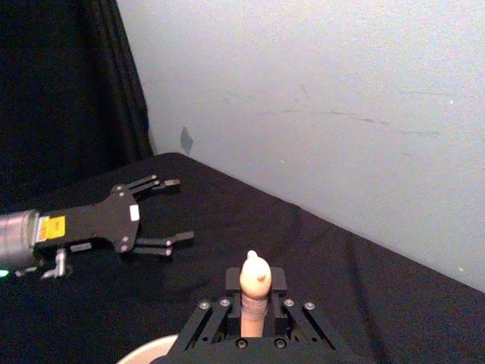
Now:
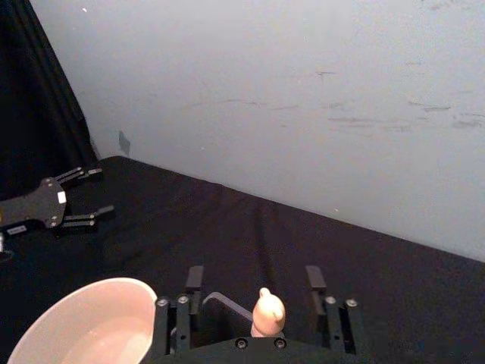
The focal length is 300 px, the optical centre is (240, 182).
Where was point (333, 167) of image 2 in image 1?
[472, 217]
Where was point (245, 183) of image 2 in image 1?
[331, 210]
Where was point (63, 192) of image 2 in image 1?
[136, 207]
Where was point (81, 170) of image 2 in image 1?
[156, 179]
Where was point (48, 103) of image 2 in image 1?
[113, 89]
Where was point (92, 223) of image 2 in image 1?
[168, 252]
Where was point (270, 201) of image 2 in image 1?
[364, 238]
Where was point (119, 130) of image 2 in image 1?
[183, 126]
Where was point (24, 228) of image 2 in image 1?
[89, 246]
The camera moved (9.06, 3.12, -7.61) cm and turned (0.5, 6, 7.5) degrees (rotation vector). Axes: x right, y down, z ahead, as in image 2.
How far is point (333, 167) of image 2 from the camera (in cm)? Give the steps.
Same point in image 1: (472, 217)
Lens distortion: small
With the camera's turn undone = (472, 217) rotated by (-0.5, -6, -7.5) degrees = (428, 191)
Parallax in x = 428 − 333 = 95 px
Pixels from centre = 428 − 240 = 188 px
Depth = (focal length × move right − pixels from centre × move ahead) / parallax = (300 × 9.06 − 188 × (-7.61)) / 95 = (2718 − (-1430.68)) / 95 = 4148.68 / 95 = 43.7 cm
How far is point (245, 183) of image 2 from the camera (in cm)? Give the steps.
Same point in image 1: (331, 210)
Lens distortion: small
With the camera's turn undone = (331, 210) rotated by (-0.5, -6, -7.5) degrees = (301, 202)
Parallax in x = 301 − 245 = 56 px
Pixels from centre = 301 − 240 = 61 px
Depth = (focal length × move right − pixels from centre × move ahead) / parallax = (300 × 9.06 − 61 × (-7.61)) / 56 = (2718 − (-464.21)) / 56 = 3182.21 / 56 = 56.8 cm
